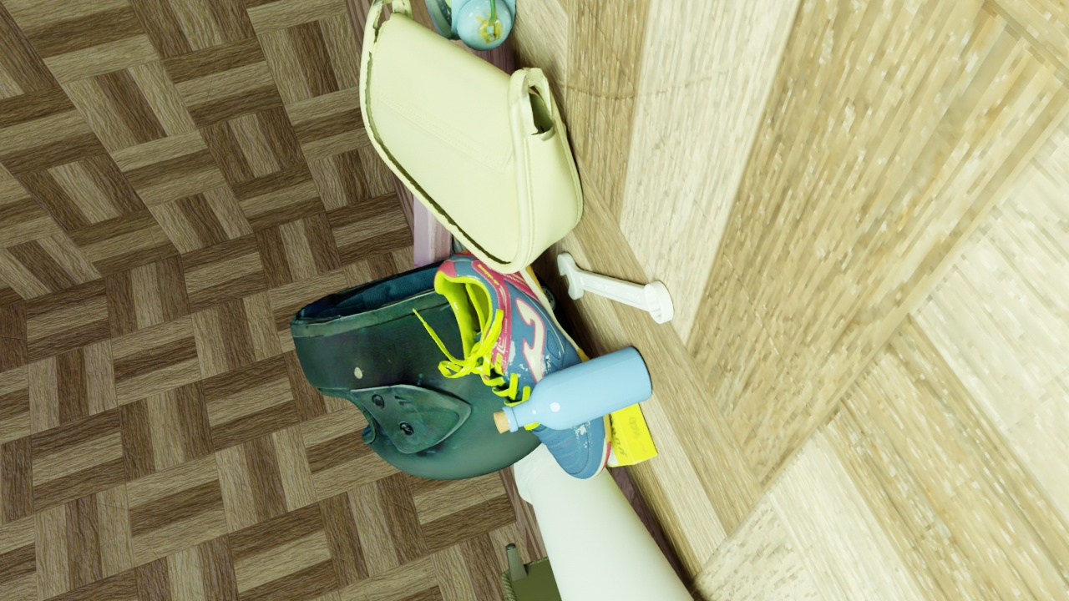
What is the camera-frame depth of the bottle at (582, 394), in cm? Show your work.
Opposite edges: (495, 424), (647, 368)
True size across the line of sight: about 13.5 cm
Size in the image = sqrt((647 - 495)^2 + (424 - 368)^2) = 162 px
Focal length: about 770 px
Depth = focal length * true size / size in the image = 770 * 13.5 / 162 = 64.2 cm
